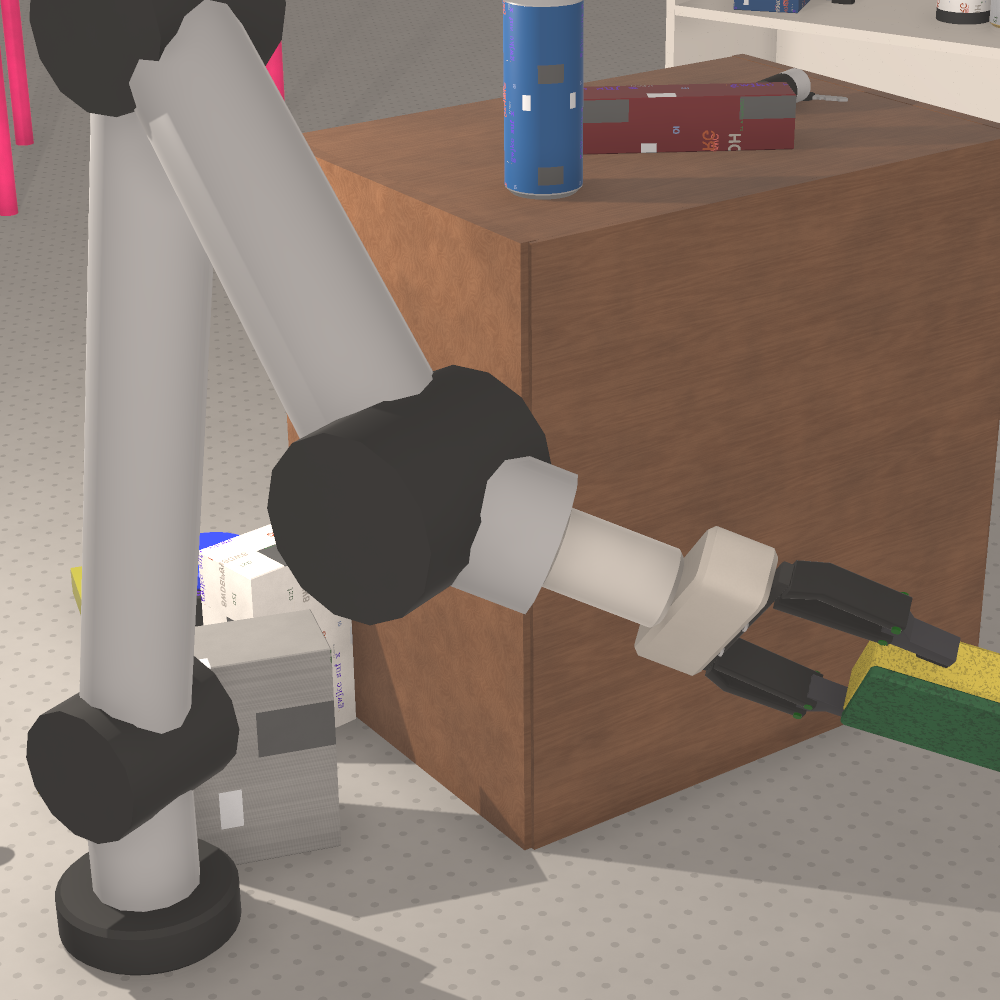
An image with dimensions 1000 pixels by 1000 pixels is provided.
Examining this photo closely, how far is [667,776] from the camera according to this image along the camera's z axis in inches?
62.03

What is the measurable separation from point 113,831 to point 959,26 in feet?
5.86

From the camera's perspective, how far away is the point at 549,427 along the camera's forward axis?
139.3 centimetres

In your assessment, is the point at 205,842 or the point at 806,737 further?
the point at 806,737

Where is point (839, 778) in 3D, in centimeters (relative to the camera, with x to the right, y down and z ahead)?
(25.7, 21.1, 160.3)

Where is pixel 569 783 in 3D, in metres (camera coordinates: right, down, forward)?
(0.050, 0.203, 1.518)

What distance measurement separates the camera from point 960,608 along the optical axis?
5.612ft

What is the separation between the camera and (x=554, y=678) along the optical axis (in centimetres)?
147.3

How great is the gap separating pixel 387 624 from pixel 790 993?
428 millimetres

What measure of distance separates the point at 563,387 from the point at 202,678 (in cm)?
30.3

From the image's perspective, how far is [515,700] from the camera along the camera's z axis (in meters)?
1.48

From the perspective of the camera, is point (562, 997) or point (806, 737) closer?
point (562, 997)

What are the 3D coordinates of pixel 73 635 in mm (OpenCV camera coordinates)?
(-367, 117, 1825)

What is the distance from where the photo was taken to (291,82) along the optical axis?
366.3cm

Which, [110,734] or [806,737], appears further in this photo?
[806,737]

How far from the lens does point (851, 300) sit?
151.6 centimetres

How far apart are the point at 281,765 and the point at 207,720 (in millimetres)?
123

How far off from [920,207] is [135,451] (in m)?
0.62

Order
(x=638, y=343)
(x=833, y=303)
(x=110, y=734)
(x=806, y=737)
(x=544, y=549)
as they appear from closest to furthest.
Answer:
(x=544, y=549)
(x=110, y=734)
(x=638, y=343)
(x=833, y=303)
(x=806, y=737)

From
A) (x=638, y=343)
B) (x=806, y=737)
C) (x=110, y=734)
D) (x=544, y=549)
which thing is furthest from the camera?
(x=806, y=737)

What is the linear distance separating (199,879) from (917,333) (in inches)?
25.66

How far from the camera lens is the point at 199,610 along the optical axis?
169.9 cm

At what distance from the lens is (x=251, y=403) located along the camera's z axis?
2309mm
